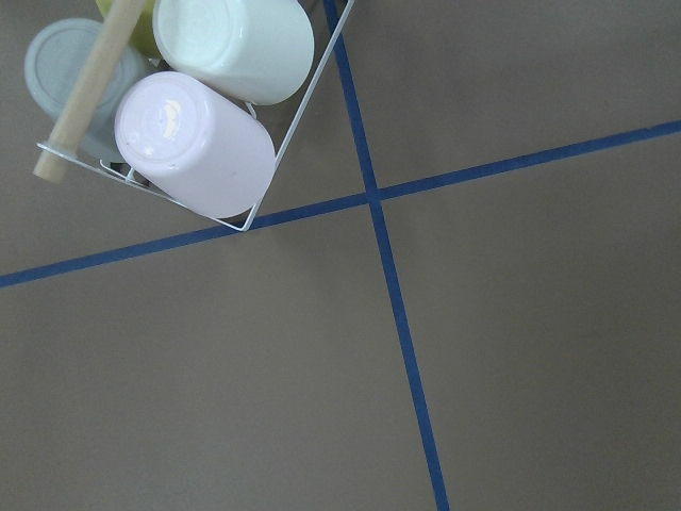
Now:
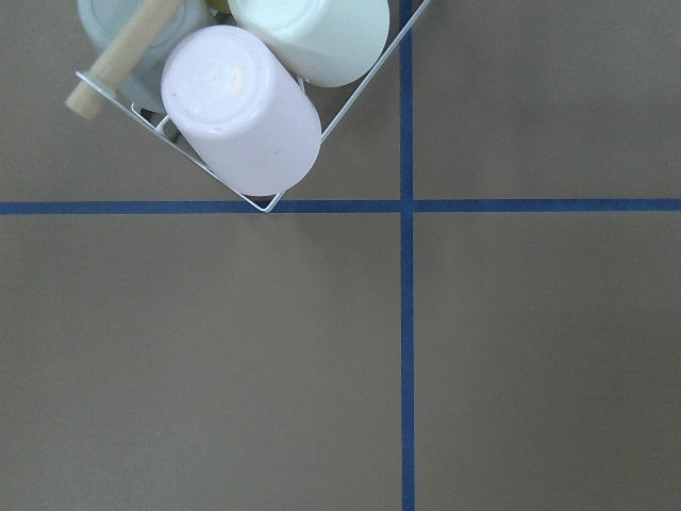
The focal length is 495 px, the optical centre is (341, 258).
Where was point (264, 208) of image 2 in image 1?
[241, 227]
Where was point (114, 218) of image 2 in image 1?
[107, 268]
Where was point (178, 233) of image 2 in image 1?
[168, 268]
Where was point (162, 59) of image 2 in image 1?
[111, 114]
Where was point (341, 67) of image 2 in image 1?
[276, 85]
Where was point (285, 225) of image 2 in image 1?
[265, 238]
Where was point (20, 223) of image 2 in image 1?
[23, 291]
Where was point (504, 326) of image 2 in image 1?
[488, 287]
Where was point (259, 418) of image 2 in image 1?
[280, 423]
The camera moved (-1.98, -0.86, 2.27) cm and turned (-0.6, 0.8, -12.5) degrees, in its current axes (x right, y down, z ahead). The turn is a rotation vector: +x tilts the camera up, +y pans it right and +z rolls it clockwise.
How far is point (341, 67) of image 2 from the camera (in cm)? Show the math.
Same point in image 1: (276, 85)
Lens distortion: small
Without the rotation = (276, 85) rotated by (0.6, -0.8, 12.5) degrees = (309, 68)
Parallax in x = 309 - 341 = -32 px
Pixels from centre = 309 - 341 = -32 px
Depth = (focal length · move right - pixels from centre · move ahead) / parallax = (495 · (-1.98) - (-32) · 2.27) / (-32) = (-980.1 - (-72.64)) / (-32) = -907.46 / (-32) = 28.4 cm
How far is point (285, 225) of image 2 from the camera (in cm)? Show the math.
Same point in image 1: (265, 238)
Lens distortion: small
Without the rotation = (265, 238) rotated by (0.6, -0.8, 12.5) degrees = (265, 216)
Parallax in x = 265 - 285 = -20 px
Pixels from centre = 265 - 341 = -76 px
Depth = (focal length · move right - pixels from centre · move ahead) / parallax = (495 · (-1.98) - (-76) · 2.27) / (-20) = (-980.1 - (-172.52)) / (-20) = -807.58 / (-20) = 40.4 cm
